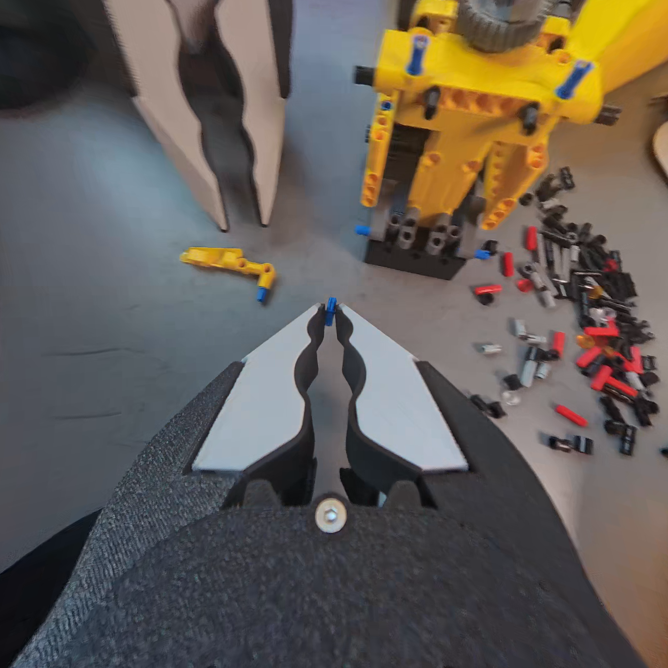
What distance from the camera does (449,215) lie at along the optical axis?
5.73 inches

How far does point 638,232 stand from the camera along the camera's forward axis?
18.9 cm

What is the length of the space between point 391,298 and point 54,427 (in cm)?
20.9

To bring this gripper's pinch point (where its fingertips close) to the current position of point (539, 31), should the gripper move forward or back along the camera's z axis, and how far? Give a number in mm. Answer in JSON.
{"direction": "back", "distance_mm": 63}

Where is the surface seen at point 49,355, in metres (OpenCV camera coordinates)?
(-0.170, 0.013, 0.167)

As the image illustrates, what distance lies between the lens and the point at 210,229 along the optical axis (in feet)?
0.615

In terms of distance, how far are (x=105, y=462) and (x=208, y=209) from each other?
0.495ft

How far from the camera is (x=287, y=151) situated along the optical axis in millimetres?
202

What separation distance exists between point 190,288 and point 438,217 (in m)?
0.152

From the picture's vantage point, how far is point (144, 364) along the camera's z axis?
166 mm

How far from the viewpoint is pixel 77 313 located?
173 millimetres

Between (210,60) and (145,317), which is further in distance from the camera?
(210,60)

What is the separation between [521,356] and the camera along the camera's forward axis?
0.169 m

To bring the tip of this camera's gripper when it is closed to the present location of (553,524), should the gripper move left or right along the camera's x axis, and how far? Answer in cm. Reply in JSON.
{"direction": "right", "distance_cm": 4.2}

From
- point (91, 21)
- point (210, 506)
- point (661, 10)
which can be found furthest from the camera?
point (661, 10)

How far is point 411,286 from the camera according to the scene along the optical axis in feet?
0.588

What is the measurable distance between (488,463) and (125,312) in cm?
20.2

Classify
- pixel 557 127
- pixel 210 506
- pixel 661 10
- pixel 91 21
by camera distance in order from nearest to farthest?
pixel 210 506, pixel 91 21, pixel 661 10, pixel 557 127

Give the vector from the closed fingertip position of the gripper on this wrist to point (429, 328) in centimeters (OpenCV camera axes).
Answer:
(5.9, 1.1, 2.0)

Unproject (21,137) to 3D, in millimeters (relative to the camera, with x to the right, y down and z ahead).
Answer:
(-225, -142, 202)

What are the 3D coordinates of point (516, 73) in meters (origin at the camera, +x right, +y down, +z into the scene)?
(0.060, -0.086, 0.093)

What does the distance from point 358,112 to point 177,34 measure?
5.05 inches

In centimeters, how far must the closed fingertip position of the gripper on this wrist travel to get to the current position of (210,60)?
23.4

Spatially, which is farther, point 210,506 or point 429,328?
point 429,328

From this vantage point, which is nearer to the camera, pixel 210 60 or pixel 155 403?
pixel 155 403

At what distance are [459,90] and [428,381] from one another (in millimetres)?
98

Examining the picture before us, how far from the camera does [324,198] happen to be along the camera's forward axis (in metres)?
0.194
